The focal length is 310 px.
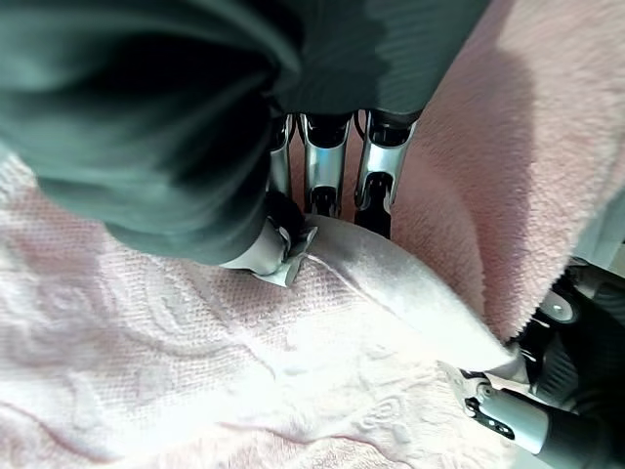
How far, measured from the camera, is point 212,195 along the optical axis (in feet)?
0.20

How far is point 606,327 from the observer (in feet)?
0.51

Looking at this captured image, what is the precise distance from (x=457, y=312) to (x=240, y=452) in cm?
11.5

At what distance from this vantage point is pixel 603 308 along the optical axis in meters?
0.16

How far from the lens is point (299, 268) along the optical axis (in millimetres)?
99

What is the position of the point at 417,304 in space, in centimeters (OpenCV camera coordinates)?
(4.3, 1.9, 11.0)

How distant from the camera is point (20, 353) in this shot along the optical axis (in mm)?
114

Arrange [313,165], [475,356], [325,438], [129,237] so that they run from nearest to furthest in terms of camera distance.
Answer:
[129,237]
[313,165]
[475,356]
[325,438]

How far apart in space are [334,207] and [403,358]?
0.271 feet

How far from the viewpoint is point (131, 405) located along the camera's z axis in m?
0.11

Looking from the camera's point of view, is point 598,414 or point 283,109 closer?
point 283,109

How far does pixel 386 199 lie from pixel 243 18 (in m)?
0.08

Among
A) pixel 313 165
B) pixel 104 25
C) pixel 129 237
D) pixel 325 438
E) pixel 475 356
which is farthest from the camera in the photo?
pixel 325 438

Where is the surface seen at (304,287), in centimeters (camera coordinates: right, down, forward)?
(0.2, 1.3, 10.4)

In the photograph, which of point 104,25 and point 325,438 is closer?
point 104,25

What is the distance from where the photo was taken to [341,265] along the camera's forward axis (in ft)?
0.33

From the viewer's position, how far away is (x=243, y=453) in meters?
0.14

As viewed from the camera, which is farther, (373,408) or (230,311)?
(373,408)

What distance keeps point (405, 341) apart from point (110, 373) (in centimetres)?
11.5

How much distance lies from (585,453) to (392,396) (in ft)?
0.27

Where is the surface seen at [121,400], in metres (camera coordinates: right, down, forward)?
(-0.064, 0.055, 0.113)

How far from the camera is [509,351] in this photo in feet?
0.45

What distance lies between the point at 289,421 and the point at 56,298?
11.0 centimetres
